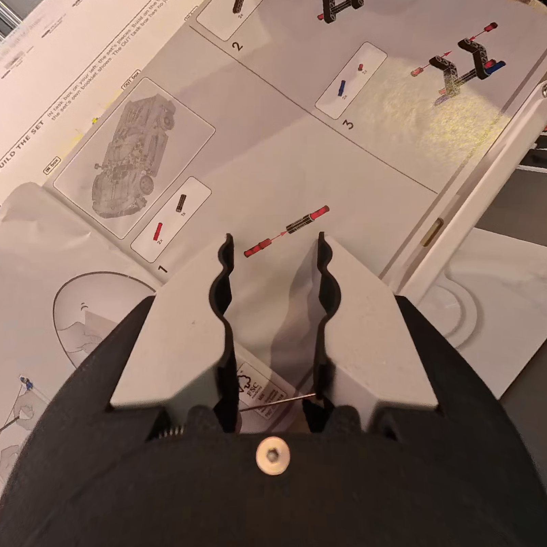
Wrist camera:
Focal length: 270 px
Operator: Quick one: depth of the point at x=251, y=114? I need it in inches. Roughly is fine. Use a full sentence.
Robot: Looking through the camera, the point at x=251, y=114 is about 6in away.
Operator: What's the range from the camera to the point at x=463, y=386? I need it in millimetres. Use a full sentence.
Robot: The z-distance from the camera to the point at x=463, y=386 is 65mm.
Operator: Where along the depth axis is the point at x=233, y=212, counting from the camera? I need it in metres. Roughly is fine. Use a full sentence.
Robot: The point at x=233, y=212 is at a depth of 0.15m.
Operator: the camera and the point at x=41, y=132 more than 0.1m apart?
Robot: yes
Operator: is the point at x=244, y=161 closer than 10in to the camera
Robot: yes
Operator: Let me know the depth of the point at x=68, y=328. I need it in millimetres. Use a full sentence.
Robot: In camera coordinates, the point at x=68, y=328 has a depth of 154mm.
